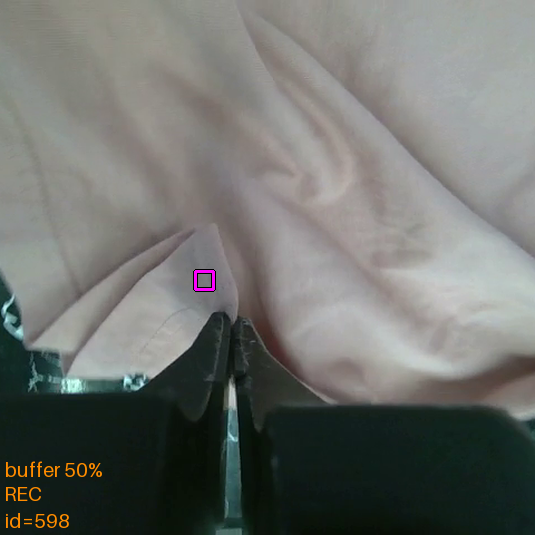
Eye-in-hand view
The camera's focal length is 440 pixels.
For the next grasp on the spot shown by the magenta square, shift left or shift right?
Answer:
Left.
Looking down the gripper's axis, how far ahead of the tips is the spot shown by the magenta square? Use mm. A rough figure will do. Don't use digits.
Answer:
Twenty-seven millimetres.
